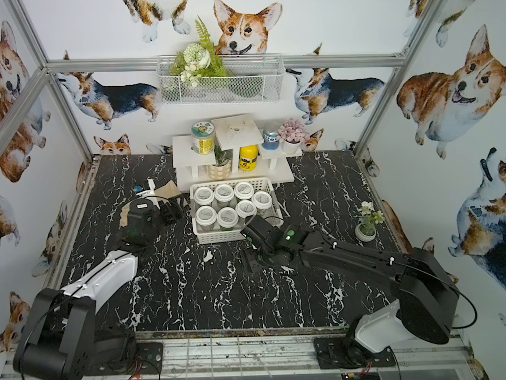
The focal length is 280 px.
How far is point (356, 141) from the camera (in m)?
1.250
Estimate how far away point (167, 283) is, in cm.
88.4
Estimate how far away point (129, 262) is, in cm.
60.1
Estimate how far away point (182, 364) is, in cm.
74.8
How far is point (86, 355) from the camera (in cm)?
44.7
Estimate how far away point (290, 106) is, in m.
1.113
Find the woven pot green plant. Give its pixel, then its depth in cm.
(221, 169), 107.9 cm
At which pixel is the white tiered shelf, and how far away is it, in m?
(239, 155), 1.086 m
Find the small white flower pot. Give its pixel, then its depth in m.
(365, 231), 0.942 m
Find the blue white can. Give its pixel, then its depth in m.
(270, 141), 1.001 m
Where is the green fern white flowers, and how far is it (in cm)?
(201, 60), 78.7 cm
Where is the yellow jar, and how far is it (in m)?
(248, 154), 1.084 m
